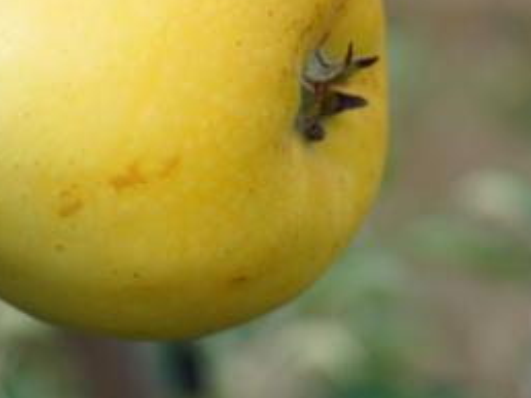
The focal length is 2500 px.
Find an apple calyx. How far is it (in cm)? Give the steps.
Pixel: (326, 91)
Endpoints: (303, 137), (350, 44)
Span in the image = sqrt((350 - 303)^2 + (137 - 44)^2) = 104 px
Actual span: about 1.6 cm
Distance = focal length * actual span / span in the image = 2500 * 1.6 / 104 = 38.5 cm
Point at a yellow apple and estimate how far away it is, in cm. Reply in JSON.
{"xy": [147, 89], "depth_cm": 34.9}
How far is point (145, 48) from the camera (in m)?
0.35
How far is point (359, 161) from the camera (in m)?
0.39
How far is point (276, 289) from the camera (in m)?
0.37
